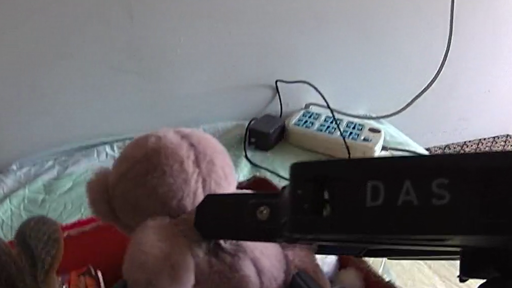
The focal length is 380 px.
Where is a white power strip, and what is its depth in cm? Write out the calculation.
Location: (312, 129)
Edge pixels: (286, 121), (382, 147)
Span in the image = sqrt((382 - 286)^2 + (147 - 121)^2) = 99 px
True span ≈ 16.6 cm
Distance from the camera = focal length * true span / span in the image = 380 * 16.6 / 99 = 63.7 cm
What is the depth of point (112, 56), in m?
0.531
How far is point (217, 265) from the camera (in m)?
0.131
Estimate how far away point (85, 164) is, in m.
0.546
